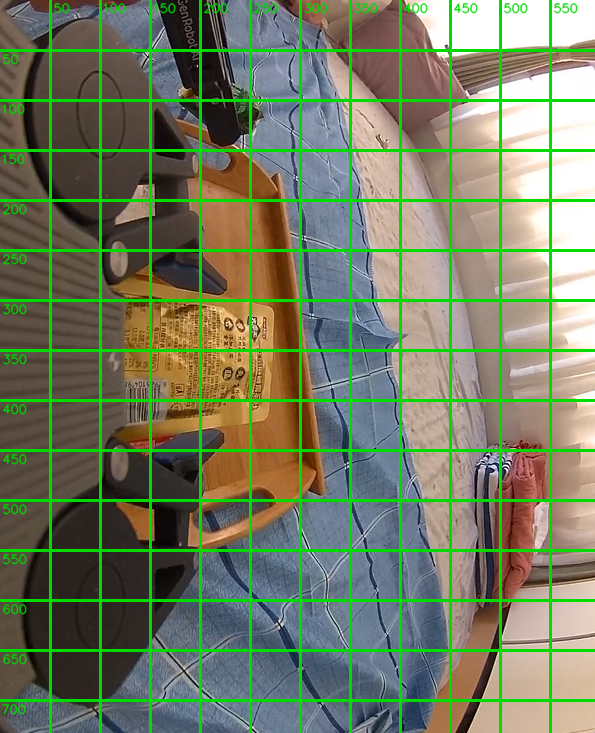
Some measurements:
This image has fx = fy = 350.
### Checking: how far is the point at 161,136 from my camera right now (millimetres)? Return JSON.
{"estimate_mm": 68}

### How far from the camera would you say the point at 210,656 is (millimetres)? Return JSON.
{"estimate_mm": 216}

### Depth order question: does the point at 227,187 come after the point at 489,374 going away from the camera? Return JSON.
{"estimate": false}

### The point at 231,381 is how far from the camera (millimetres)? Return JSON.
{"estimate_mm": 150}

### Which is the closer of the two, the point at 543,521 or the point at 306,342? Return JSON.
{"estimate": "point at 306,342"}

